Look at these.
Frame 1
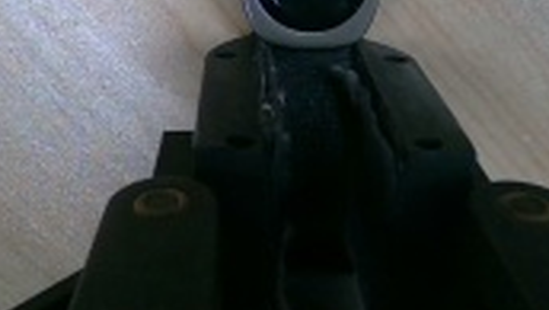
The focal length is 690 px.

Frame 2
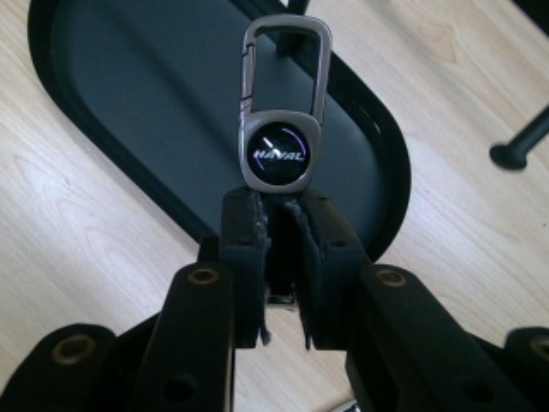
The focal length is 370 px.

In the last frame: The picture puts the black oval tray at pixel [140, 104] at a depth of 26.7 cm.
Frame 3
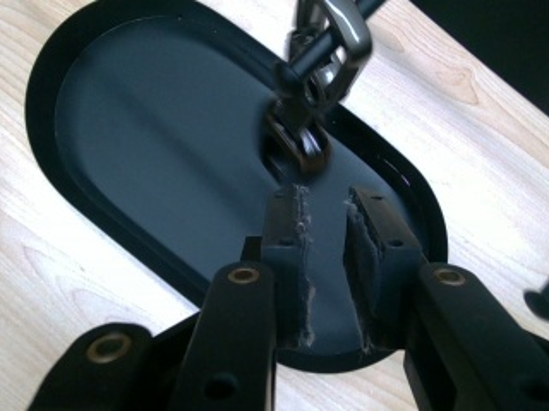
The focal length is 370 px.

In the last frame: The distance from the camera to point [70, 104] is 26.7 cm.
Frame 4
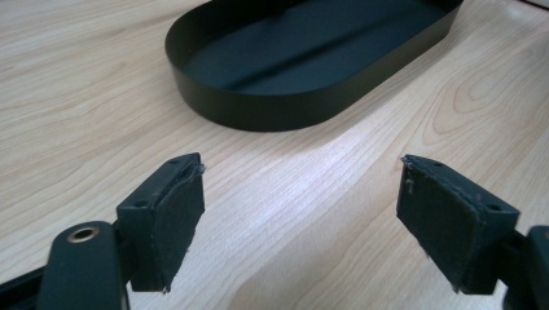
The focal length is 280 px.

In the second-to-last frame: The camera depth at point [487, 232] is 26.0 cm.
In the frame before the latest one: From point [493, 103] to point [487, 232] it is 9.5 cm.
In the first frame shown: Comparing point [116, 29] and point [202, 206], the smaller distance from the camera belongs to point [202, 206].
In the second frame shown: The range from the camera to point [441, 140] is 29.6 cm.
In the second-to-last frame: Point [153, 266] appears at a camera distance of 25.9 cm.
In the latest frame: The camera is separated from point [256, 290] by 12.2 cm.
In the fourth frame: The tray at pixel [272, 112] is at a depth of 17.1 cm.
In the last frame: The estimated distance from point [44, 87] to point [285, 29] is 21.0 cm.
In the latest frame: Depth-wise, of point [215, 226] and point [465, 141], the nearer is point [215, 226].
